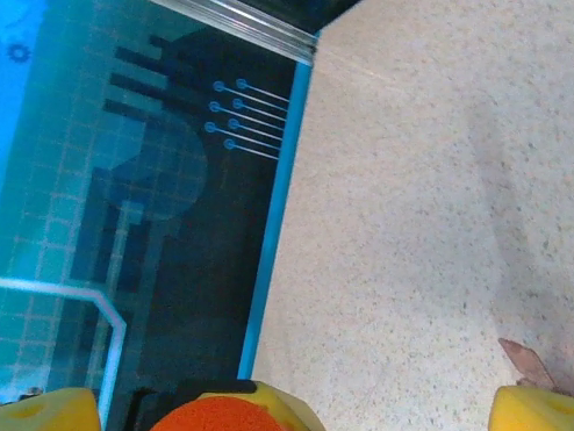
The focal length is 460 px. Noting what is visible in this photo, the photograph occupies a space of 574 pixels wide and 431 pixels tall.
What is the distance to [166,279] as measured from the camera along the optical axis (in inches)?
29.38

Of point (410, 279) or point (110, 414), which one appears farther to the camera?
point (110, 414)

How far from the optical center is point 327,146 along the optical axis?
0.673 metres

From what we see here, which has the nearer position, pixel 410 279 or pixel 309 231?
pixel 410 279

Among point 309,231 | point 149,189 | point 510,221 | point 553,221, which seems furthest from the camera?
point 149,189

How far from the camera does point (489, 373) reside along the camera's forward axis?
0.350m

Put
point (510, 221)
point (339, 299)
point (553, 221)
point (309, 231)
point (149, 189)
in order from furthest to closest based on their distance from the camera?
1. point (149, 189)
2. point (309, 231)
3. point (339, 299)
4. point (510, 221)
5. point (553, 221)

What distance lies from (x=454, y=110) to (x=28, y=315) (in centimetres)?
63.2

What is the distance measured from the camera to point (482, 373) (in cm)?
35.5

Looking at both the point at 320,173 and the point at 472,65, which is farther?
the point at 320,173

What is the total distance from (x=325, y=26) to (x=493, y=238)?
0.532 metres

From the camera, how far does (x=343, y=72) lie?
0.682m

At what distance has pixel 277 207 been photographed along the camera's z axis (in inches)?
31.64

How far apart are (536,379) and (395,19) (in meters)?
0.463

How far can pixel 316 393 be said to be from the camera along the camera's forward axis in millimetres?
551

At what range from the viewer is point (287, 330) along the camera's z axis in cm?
65.4

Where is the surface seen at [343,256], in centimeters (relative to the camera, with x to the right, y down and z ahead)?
(7.0, 5.1, 57.0)

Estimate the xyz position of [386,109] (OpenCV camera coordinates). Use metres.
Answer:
(0.121, -0.128, 0.562)

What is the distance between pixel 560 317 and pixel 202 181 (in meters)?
0.590

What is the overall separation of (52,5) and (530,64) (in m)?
0.658

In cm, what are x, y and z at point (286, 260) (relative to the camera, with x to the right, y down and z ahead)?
(-0.1, 7.1, 70.4)

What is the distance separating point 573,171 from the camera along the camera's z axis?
1.087ft

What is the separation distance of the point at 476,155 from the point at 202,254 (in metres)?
0.495
